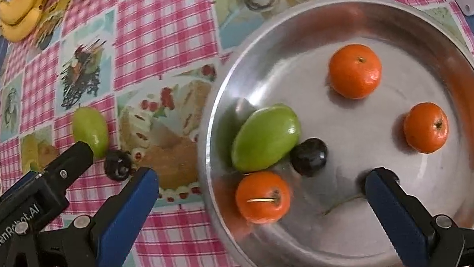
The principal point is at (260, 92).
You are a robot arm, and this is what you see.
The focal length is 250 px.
Where in 3D space is the dark round plum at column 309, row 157, relative to the camera? Use the camera axes x right, y down, z forward and give the answer in m.
Answer: (0.032, 0.038, 0.157)
